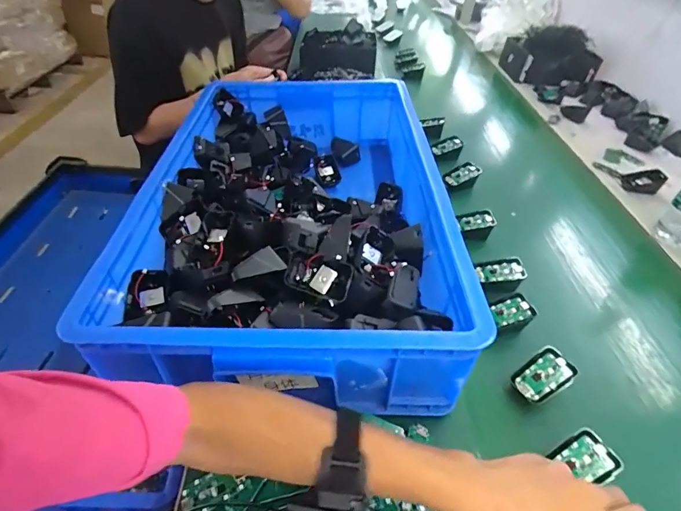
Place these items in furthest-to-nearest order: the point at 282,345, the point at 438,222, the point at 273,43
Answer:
the point at 273,43
the point at 438,222
the point at 282,345

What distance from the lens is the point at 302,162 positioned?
2.796 ft

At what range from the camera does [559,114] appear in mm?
1146

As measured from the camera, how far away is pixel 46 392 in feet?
0.759

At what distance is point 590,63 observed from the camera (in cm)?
128.2

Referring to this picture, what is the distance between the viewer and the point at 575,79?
1.316 metres

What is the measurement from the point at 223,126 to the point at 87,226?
1.545 ft

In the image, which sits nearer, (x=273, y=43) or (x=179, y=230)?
(x=179, y=230)

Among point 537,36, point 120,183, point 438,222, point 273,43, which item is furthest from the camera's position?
point 273,43

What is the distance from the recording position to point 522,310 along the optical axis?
55.2 cm

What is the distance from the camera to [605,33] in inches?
56.50

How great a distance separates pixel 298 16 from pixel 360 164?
1.277m

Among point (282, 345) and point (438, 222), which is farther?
point (438, 222)

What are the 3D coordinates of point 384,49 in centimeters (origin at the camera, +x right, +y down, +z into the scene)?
(16.9, -80.7, 160.6)

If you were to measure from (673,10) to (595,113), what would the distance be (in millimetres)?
341

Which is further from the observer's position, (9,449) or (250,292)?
(250,292)

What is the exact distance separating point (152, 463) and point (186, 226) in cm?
33.8

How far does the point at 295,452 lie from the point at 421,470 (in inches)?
3.78

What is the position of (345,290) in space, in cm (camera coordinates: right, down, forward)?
(0.5, 3.7, 44.3)

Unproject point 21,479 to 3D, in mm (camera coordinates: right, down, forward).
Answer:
(-170, 119, 205)

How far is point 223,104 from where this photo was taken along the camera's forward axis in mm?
795

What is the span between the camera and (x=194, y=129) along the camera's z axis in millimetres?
693

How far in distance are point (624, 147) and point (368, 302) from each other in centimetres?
93.3
